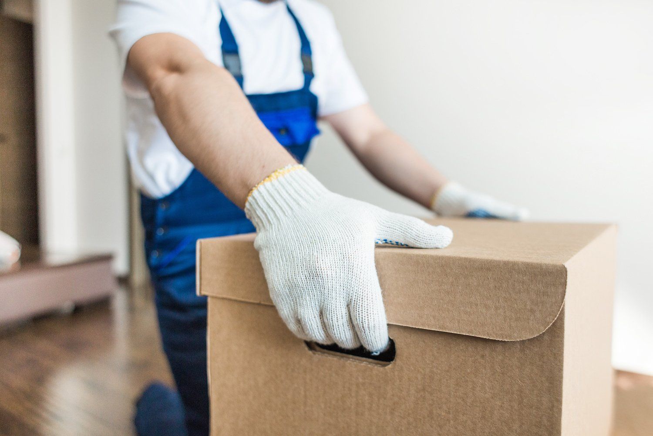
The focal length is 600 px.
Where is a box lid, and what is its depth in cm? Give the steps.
Location: (442, 281)
Opposite edges: (197, 271), (566, 277)
Apparent span = √((566 − 197)² + (277 − 271)²) = 369 px
Actual span ≈ 30.5 cm
Depth = focal length × actual span ÷ apparent span = 600 × 30.5 ÷ 369 = 49.6 cm
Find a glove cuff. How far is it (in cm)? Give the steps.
Location: (282, 195)
Opposite edges: (246, 214), (314, 178)
Apparent span = √((314 − 246)² + (214 − 178)²) = 77 px
Actual span ≈ 7.5 cm
Depth = focal length × actual span ÷ apparent span = 600 × 7.5 ÷ 77 = 58.4 cm
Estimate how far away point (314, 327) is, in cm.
52.9
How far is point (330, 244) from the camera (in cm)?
51.1
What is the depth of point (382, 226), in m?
0.539
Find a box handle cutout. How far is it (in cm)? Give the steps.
Location: (357, 353)
Opposite edges: (308, 348), (394, 357)
Apparent span = √((394 − 308)² + (357 − 348)²) = 86 px
Actual span ≈ 7.9 cm
Depth = focal length × actual span ÷ apparent span = 600 × 7.9 ÷ 86 = 55.1 cm
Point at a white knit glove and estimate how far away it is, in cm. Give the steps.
Location: (329, 257)
Opposite edges: (268, 176), (386, 345)
Apparent span = √((386 − 268)² + (345 − 176)²) = 206 px
Actual span ≈ 18.1 cm
Depth = focal length × actual span ÷ apparent span = 600 × 18.1 ÷ 206 = 52.7 cm
